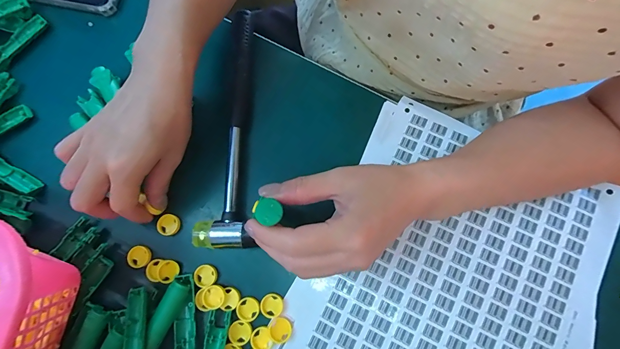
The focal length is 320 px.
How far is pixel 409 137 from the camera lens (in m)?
0.302

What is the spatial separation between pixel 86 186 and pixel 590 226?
41.6 cm

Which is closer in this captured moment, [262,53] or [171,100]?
[171,100]

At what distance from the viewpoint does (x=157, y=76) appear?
9.40 inches

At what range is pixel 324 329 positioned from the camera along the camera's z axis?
269 mm

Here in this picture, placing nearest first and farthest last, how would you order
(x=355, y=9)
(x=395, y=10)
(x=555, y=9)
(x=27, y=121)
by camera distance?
(x=555, y=9)
(x=395, y=10)
(x=355, y=9)
(x=27, y=121)

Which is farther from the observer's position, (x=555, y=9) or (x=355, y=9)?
(x=355, y=9)

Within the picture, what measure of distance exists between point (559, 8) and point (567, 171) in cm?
14.6

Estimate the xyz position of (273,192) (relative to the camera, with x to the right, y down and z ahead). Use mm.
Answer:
(-26, 13, 225)

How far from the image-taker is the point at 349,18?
29.0 centimetres

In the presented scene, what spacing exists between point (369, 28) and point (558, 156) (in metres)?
0.185

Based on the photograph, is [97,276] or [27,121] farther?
[27,121]

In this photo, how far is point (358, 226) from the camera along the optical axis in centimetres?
19.9

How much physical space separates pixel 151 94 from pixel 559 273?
36.0 centimetres

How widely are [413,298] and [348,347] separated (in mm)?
68

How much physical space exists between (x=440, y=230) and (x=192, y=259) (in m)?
0.228

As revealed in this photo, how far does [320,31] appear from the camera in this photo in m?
0.395

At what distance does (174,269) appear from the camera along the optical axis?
0.942 feet

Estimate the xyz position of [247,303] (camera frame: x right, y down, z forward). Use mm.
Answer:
(-55, 113, 278)

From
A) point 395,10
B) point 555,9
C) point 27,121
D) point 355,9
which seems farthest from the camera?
point 27,121

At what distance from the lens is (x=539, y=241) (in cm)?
27.3

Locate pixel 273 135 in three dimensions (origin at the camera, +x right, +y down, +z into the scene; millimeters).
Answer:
(-36, -38, 314)

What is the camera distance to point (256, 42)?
0.335 metres
